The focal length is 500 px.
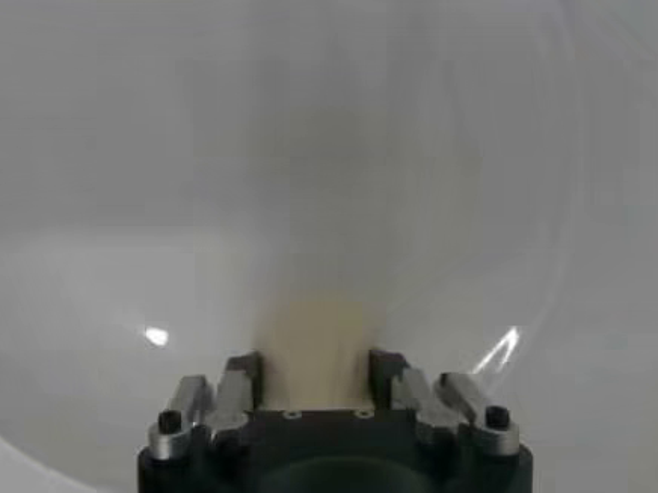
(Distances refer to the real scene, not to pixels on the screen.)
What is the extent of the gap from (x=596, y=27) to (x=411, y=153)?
0.113 m

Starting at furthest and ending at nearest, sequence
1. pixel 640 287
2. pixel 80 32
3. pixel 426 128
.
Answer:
pixel 640 287 → pixel 426 128 → pixel 80 32

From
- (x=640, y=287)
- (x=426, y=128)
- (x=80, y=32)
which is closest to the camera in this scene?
(x=80, y=32)

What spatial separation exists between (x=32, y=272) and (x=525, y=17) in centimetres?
24.7

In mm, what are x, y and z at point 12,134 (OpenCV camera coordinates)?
(-134, -47, 200)

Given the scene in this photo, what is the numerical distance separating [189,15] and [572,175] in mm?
193

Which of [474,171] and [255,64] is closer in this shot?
[255,64]

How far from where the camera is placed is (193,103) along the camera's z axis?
21.6 cm

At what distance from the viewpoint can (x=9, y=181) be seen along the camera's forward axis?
0.661 feet

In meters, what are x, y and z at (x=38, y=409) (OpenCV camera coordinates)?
(-0.130, 0.073, 0.211)

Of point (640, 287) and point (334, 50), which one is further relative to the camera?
point (640, 287)

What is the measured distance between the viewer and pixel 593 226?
26.4 centimetres

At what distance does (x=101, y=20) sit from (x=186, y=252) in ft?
0.344

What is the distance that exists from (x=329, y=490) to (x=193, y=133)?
15.7 cm

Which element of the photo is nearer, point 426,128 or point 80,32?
point 80,32

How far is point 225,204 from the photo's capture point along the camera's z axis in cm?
22.4

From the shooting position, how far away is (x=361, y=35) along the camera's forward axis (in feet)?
0.740

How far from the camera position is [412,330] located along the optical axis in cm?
24.7

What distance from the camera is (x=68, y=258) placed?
21.1 centimetres

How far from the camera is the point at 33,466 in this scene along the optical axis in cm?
22.4

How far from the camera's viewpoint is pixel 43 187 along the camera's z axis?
8.10 inches

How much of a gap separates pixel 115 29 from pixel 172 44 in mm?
24

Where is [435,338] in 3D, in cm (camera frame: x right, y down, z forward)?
(5.2, 4.5, 24.9)
